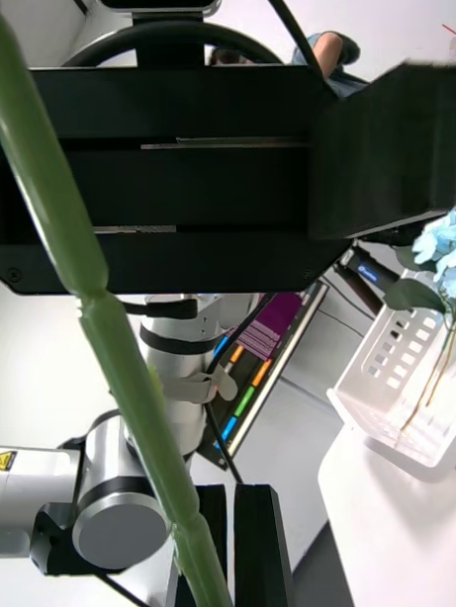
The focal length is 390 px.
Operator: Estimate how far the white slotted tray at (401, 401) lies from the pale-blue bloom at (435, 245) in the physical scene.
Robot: 11.6 in
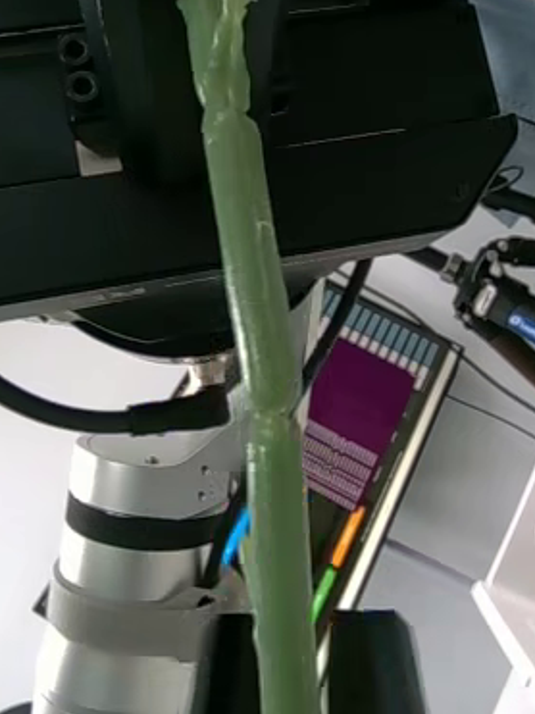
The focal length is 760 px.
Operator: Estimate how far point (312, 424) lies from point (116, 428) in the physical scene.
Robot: 70.7 in
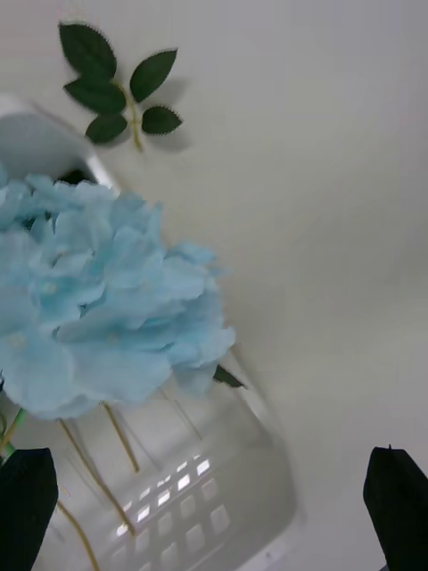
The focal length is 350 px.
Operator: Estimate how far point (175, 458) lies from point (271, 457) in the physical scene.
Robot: 3.8 in
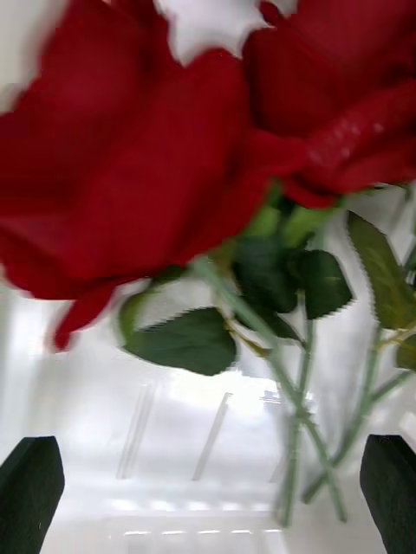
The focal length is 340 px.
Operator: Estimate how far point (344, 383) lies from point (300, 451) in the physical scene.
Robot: 2.4 in
